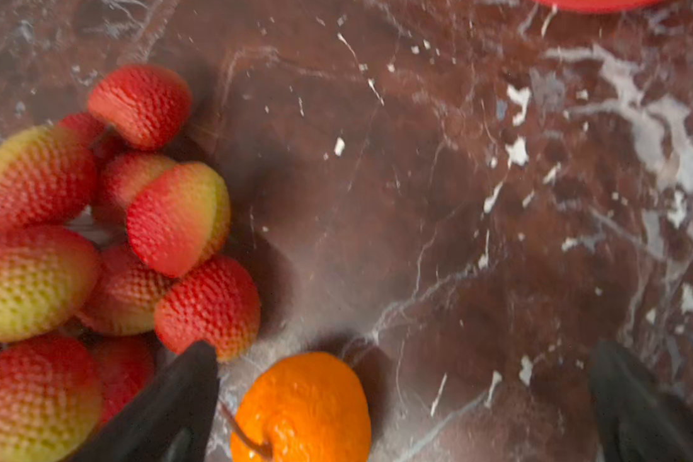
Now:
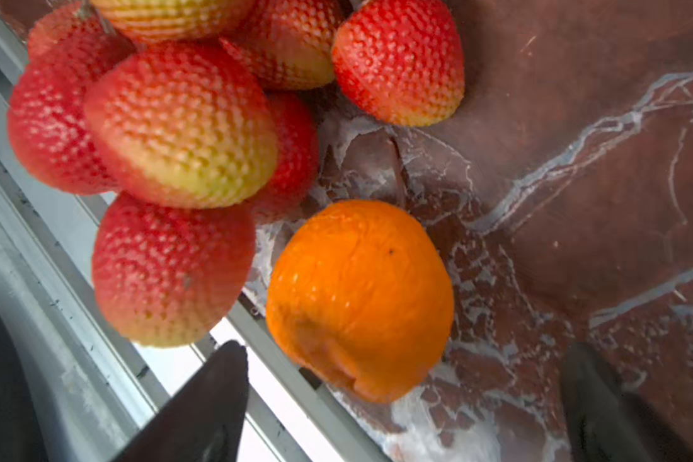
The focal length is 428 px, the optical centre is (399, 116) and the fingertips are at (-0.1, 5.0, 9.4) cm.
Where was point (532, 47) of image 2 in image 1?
[311, 284]
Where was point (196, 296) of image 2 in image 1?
out of view
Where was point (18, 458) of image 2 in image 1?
out of view
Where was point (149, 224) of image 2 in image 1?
out of view
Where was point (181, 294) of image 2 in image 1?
out of view
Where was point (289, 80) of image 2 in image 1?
[124, 332]
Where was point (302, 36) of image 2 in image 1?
[133, 302]
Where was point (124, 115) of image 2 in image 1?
out of view
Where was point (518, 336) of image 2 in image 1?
out of view
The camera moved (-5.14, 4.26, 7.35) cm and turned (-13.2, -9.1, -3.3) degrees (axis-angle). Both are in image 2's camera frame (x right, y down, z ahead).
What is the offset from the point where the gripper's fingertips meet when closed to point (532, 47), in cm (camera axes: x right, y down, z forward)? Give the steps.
Match in image 1: (311, 284)
Lens distortion: small
Corrected for the turn = (311, 284) rotated by (13.2, 9.1, 3.3) degrees = (377, 173)
Shift in x = 377 − 532 = -155 px
Pixels from centre = 377 − 399 = -22 px
Depth = (focal length × move right − pixels from centre × move ahead) / shift = (428 × (-5.14) − (-22) × 7.35) / (-155) = (-2199.92 − (-161.7)) / (-155) = -2038.22 / (-155) = 13.1 cm
Right of the camera = (x − centre x) × depth / focal length = (532 − 399) × 13.1 / 428 = 4.1 cm
Down from the camera = (y − centre y) × depth / focal length = (47 − 116) × 13.1 / 428 = -2.1 cm
Offset = (right, down, depth) − fingertips = (4.1, -2.1, 13.1) − (-0.1, 5.0, 9.4) = (4.2, -7.1, 3.7) cm
Between the fingers? no
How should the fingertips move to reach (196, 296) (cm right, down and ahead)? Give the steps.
Match in image 1: out of view, so can't triangulate
Depth by eye ≈ 10.0 cm
Right of the camera ≈ -4.8 cm
Down from the camera ≈ 3.9 cm
Offset = (right, down, depth) − fingertips = (-4.8, 3.9, 10.0) − (-0.1, 5.0, 9.4) = (-4.7, -1.1, 0.6) cm
Between the fingers? maybe
